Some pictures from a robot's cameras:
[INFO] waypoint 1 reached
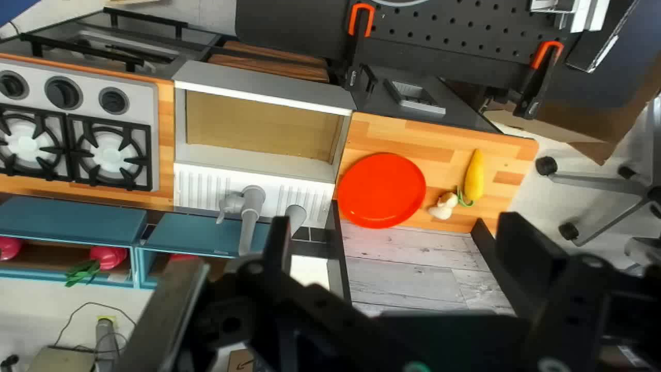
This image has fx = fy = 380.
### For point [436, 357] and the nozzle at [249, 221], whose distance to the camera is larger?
the nozzle at [249, 221]

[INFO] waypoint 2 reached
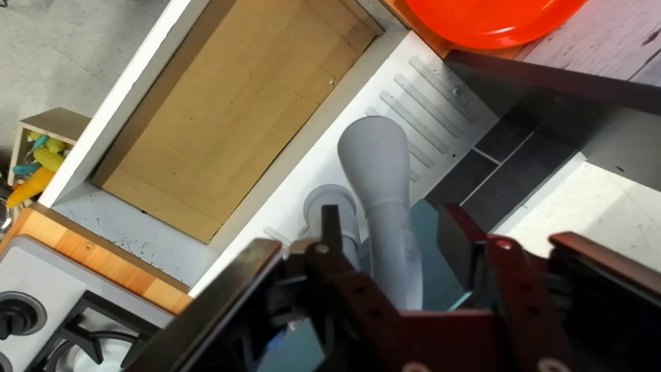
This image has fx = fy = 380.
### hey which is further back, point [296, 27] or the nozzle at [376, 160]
point [296, 27]

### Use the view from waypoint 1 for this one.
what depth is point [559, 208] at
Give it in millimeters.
about 1416 millimeters

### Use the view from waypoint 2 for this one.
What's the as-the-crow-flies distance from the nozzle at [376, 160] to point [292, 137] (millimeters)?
about 270 millimeters

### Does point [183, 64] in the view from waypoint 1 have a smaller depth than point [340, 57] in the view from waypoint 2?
no

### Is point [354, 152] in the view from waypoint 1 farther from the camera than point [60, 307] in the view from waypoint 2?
yes

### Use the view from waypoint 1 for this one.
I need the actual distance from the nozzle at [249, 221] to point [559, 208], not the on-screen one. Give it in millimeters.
about 1232 millimeters

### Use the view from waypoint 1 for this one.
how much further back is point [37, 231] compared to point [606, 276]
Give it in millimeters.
about 538 millimeters

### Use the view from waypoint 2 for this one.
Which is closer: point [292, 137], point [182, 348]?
point [182, 348]

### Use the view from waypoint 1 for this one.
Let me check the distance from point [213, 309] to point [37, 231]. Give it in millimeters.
about 715 millimeters

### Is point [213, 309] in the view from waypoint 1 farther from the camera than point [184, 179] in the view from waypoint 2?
no

